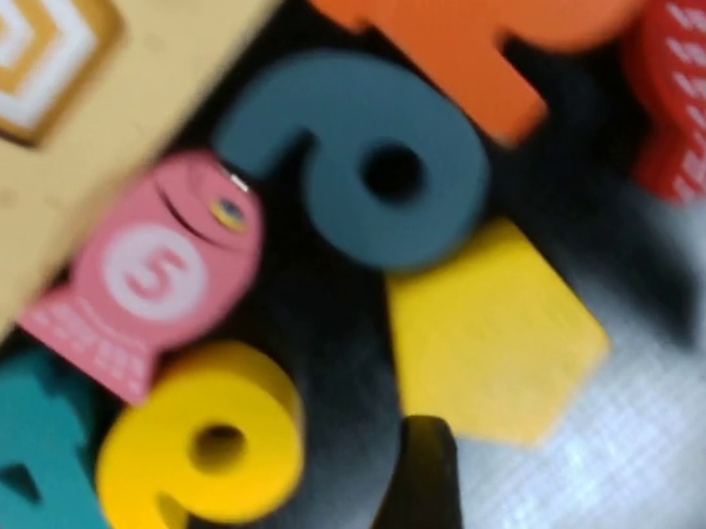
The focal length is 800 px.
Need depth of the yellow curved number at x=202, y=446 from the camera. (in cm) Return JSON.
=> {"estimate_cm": 13.3}
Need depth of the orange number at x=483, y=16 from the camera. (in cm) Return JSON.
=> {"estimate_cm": 11.0}
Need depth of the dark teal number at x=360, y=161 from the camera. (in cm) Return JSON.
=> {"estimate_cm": 11.7}
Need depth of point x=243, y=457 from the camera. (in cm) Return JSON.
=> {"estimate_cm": 13.2}
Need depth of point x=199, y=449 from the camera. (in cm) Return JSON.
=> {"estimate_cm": 13.2}
